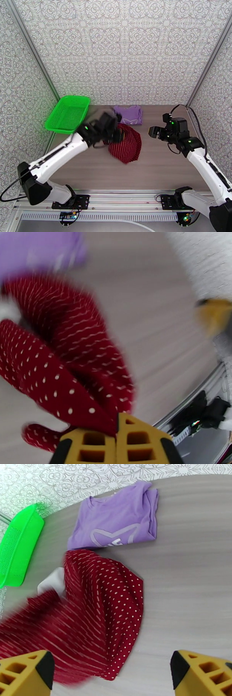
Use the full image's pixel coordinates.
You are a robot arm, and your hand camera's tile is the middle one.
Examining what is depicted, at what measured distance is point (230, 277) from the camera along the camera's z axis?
455 millimetres

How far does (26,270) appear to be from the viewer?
276 millimetres

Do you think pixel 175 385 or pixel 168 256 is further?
pixel 168 256

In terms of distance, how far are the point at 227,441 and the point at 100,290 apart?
1047mm

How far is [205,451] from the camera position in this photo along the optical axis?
520mm

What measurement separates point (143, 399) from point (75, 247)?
1.409 feet

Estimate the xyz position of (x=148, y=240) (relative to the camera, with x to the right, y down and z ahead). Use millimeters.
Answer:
(134, -421, 510)

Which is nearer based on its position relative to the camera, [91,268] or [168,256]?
[91,268]

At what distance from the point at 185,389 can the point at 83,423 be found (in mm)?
484

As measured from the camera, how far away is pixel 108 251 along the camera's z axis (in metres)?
0.41

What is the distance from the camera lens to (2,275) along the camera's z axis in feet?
0.82

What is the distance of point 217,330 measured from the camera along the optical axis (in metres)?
0.15

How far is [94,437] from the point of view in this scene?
2.76 inches

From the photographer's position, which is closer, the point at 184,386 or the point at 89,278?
the point at 89,278

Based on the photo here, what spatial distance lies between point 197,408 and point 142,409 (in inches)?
7.60

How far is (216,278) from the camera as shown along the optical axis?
19.99 inches

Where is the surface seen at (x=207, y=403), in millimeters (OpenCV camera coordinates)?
(370, 223, 534)
